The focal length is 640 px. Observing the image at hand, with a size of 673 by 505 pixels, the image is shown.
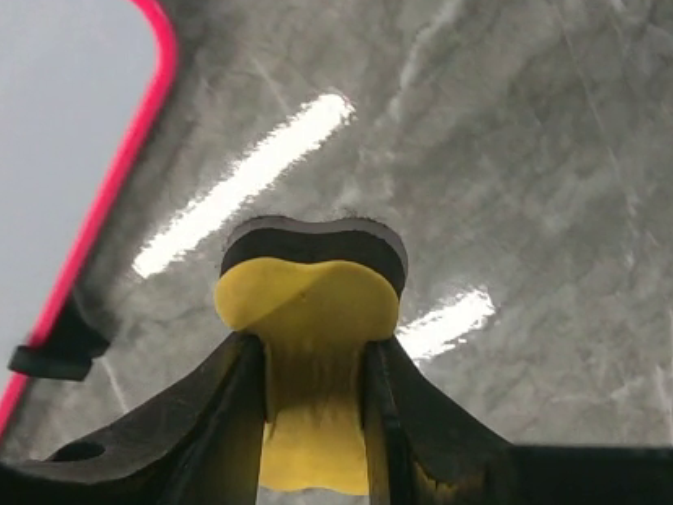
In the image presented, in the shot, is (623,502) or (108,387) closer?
(623,502)

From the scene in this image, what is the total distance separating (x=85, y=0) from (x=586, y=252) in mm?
182

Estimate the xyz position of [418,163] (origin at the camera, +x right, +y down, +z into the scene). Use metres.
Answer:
(0.029, -0.031, 0.226)

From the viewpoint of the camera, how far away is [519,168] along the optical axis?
217mm

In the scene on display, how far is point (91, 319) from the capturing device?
286mm

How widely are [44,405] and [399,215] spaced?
20.3 centimetres

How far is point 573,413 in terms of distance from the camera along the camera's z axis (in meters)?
0.240

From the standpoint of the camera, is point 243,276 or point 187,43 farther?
point 187,43

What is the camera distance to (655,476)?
33mm

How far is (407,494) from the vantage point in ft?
0.197

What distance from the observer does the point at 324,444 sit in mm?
143

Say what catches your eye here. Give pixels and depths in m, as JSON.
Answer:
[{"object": "yellow eraser", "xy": [306, 291], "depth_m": 0.123}]

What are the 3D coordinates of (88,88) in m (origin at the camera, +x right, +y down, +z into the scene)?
(-0.081, -0.053, 0.208)

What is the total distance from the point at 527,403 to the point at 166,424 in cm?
18.7

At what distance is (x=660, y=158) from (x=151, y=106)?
16.9 cm

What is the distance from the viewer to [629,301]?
0.221 metres

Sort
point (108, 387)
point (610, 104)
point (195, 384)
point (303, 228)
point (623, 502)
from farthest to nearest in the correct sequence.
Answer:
point (108, 387), point (610, 104), point (303, 228), point (195, 384), point (623, 502)

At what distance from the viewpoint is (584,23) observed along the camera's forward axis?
0.651ft
